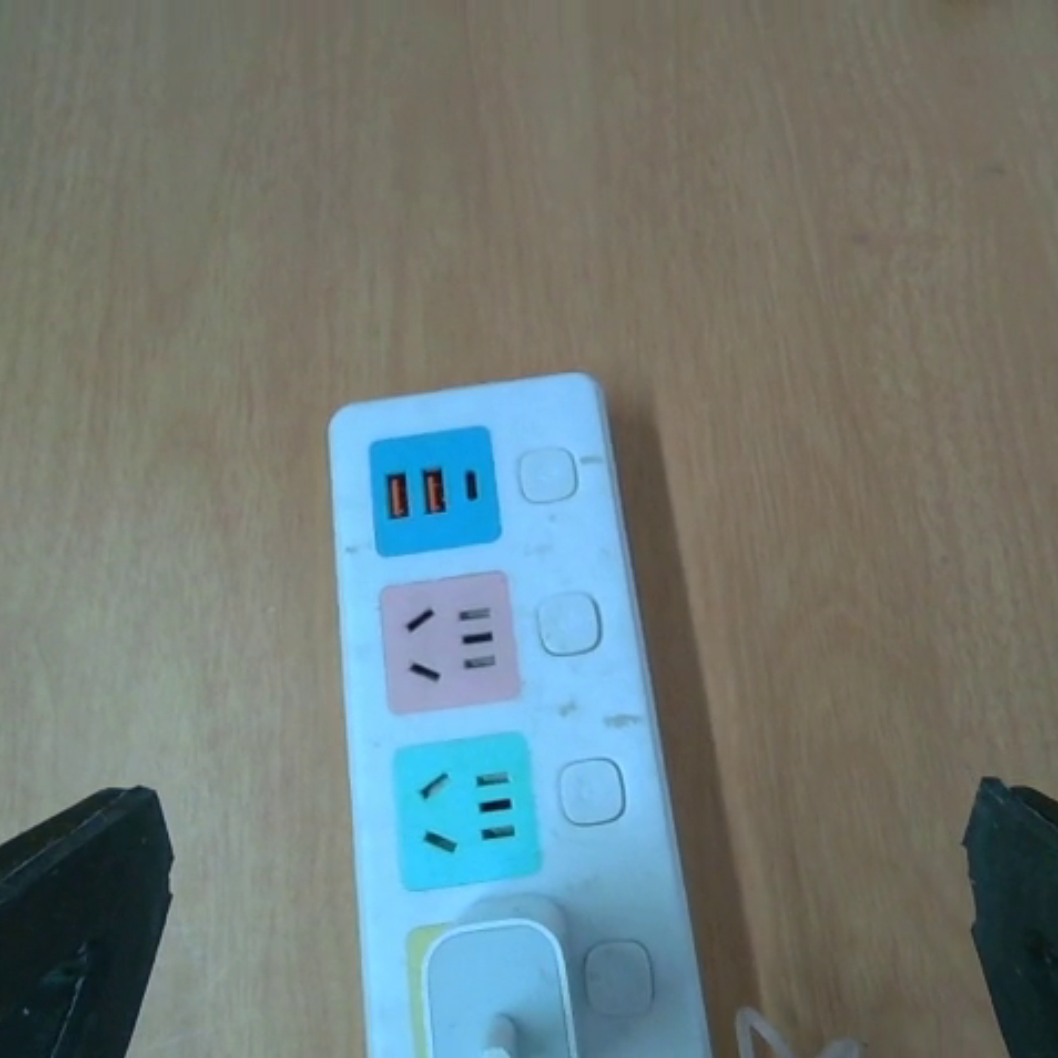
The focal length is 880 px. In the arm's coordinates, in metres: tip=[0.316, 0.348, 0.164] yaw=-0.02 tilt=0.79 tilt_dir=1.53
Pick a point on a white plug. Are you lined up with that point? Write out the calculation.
White plug: pixel (500, 977)
Spot straight below the gripper: (560, 837)
Gap right in the image: about -0.011 m
Gap up in the image: about -0.025 m
Image right, in the arm's axes = (cos(yaw), sin(yaw)) = (cos(-0.02), sin(-0.02)) = (1.000, -0.020)
Image up, in the arm's axes = (-sin(yaw), cos(yaw)) = (0.020, 1.000)
Move = gap right * image right + gap up * image up = -0.011 * (1.000, -0.020) + (-0.025) * (0.020, 1.000) = (-0.011, -0.025) m
New position = tip + move = (0.316, 0.348) + (-0.011, -0.025) = (0.305, 0.323) m
Distance to move = sqrt((-0.011)^2 + (-0.025)^2) = 0.027 m
Lined up (within 0.02 m)? 0.027 >= 0.02, so no
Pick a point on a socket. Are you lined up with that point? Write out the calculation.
Socket: pixel (622, 708)
Spot straight below the gripper: (560, 837)
Gap right in the image: about 0.015 m
Gap up in the image: about 0.030 m
Image right, in the arm's axes = (cos(yaw), sin(yaw)) = (cos(-0.02), sin(-0.02)) = (1.000, -0.020)
Image up, in the arm's axes = (-sin(yaw), cos(yaw)) = (0.020, 1.000)
Move = gap right * image right + gap up * image up = 0.015 * (1.000, -0.020) + 0.030 * (0.020, 1.000) = (0.016, 0.030) m
New position = tip + move = (0.316, 0.348) + (0.016, 0.030) = (0.332, 0.378) m
Distance to move = sqrt(0.016^2 + 0.030^2) = 0.034 m
Lined up (within 0.02 m)? 0.034 >= 0.02, so no
